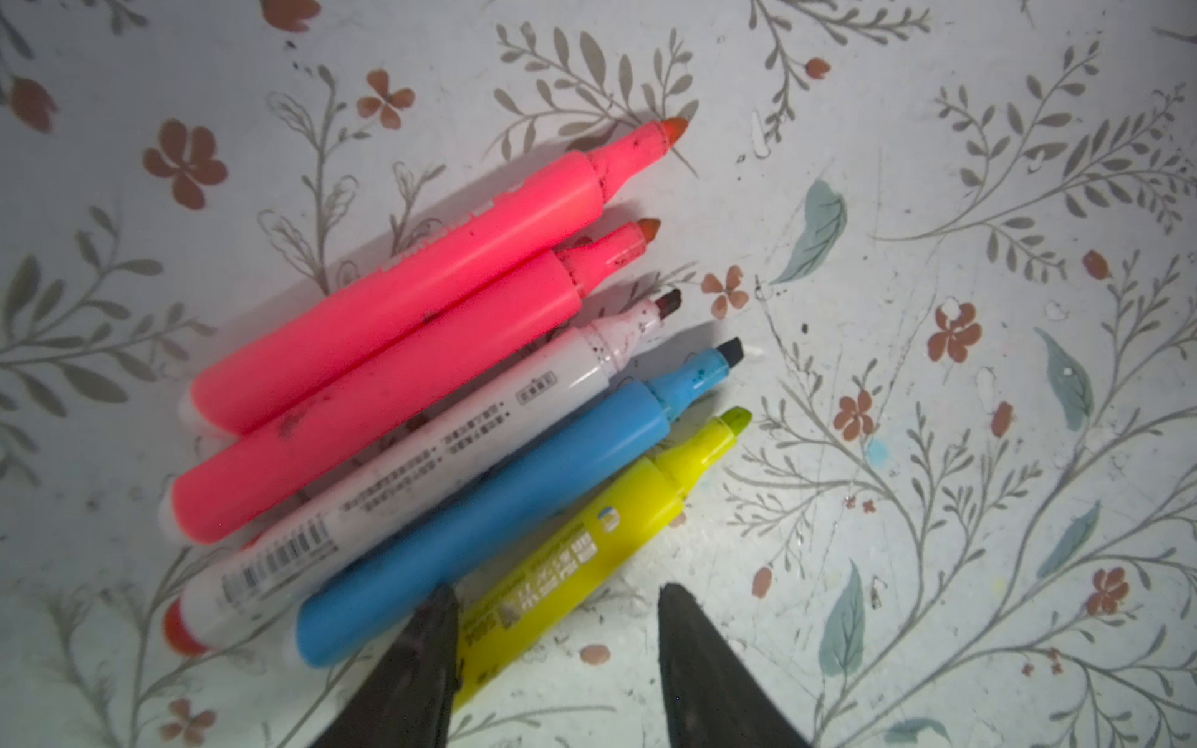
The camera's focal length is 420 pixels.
the red cap at (176,634) depth - 8.7 cm
the blue pen at (368,598) aperture needed - 1.4 cm
object length the white pen at (251,585) - 12.9 cm
the blue pen at (368,598) long side - 12.1 cm
the white pen at (251,585) width across - 1.5 cm
